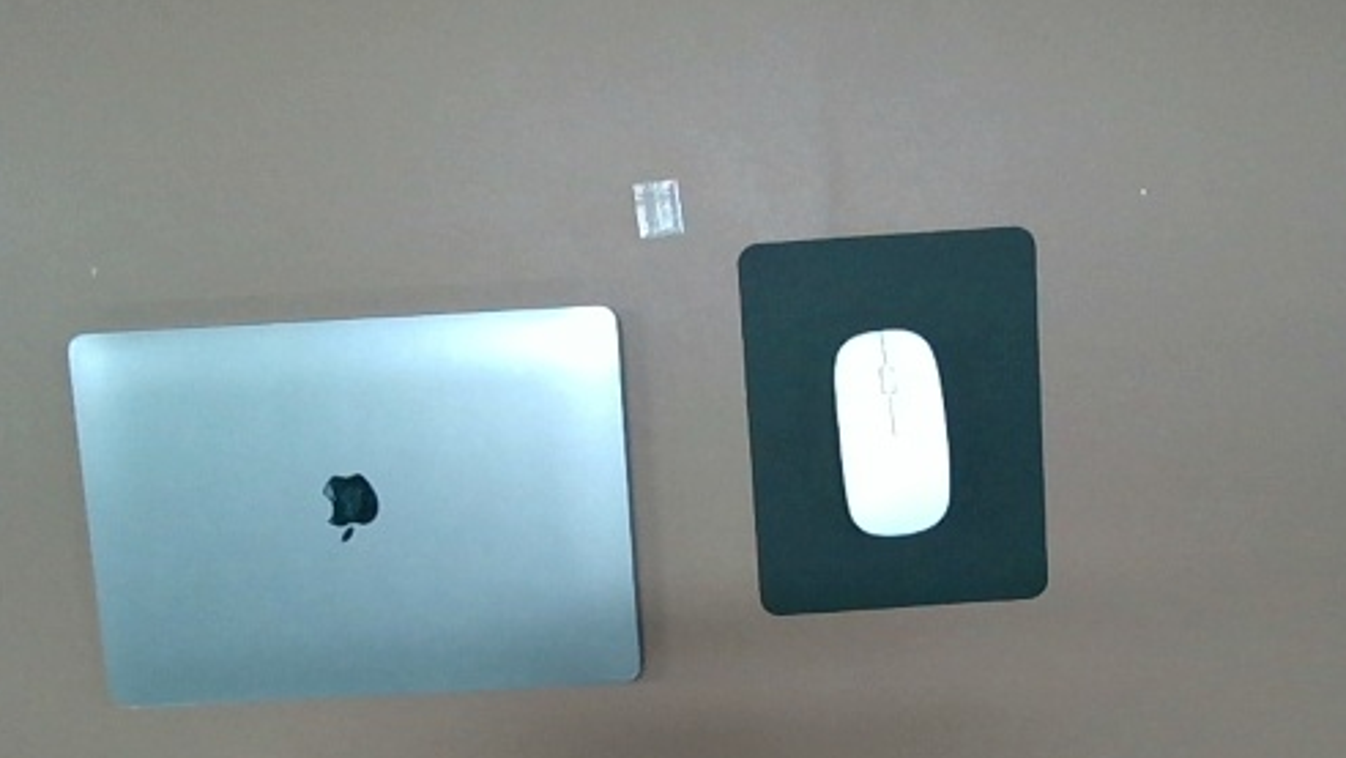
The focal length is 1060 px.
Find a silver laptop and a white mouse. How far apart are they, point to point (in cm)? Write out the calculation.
Silver laptop: at (337, 504), depth ≈ 59.2 cm
White mouse: at (885, 368), depth ≈ 57.8 cm
Difference in the image plane ≈ 31.3 cm
Depth difference = 59.2 - 57.8 = 1.4 cm
Total distance = √(difference in the image plane² + depth difference²) = √(31.3² + 1.4²) = 31.3 cm
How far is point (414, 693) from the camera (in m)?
0.606
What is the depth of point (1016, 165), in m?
0.578
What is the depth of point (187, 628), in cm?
60.1
